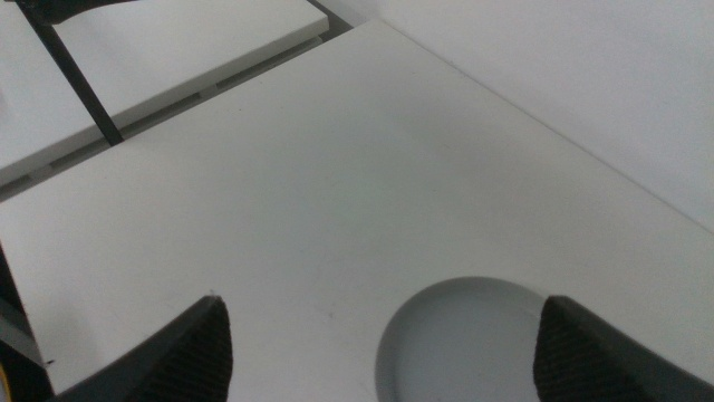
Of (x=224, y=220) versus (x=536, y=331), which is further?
(x=224, y=220)

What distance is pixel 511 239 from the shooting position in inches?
20.85

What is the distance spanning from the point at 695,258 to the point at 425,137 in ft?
1.023

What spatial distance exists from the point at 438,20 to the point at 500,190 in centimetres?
27.4

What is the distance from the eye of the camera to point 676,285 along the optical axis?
0.483 meters

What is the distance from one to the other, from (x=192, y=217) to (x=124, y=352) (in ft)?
0.532

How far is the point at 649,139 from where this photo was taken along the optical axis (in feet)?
1.713

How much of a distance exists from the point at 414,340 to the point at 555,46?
1.172ft

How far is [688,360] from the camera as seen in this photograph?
0.437 meters

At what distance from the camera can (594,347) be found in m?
0.093

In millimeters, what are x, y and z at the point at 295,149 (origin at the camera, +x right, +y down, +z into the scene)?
(-69, -68, 635)

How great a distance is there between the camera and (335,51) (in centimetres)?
76.3

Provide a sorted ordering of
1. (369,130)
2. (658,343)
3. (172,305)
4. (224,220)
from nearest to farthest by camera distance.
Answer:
(658,343) → (172,305) → (224,220) → (369,130)

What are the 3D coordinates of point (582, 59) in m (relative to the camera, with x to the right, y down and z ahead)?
(0.250, -0.153, 0.542)

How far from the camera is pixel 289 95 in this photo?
70.3cm

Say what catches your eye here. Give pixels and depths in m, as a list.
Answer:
- grey bowl (469, 341): 0.462 m

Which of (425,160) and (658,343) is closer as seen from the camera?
(658,343)

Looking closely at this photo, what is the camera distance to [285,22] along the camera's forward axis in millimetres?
816
